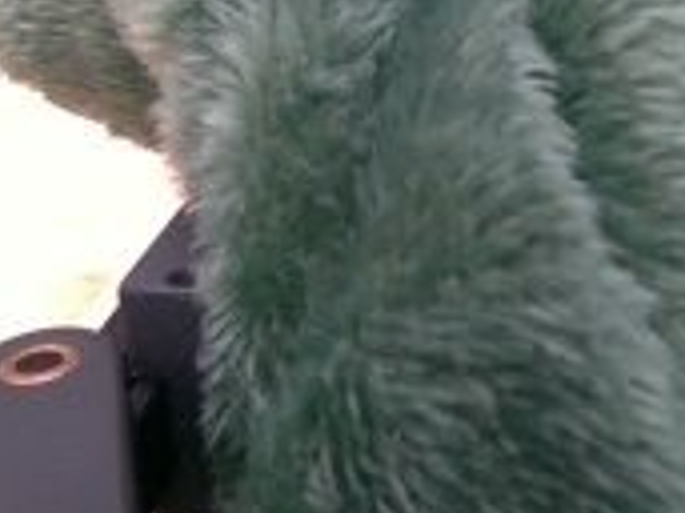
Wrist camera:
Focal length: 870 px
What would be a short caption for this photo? Close-up of fuzzy green fabric by a gripper
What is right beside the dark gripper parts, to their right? Fluffy green material
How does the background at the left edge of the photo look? Very bright, washed-out white
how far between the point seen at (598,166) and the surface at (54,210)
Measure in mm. approximately 179 mm
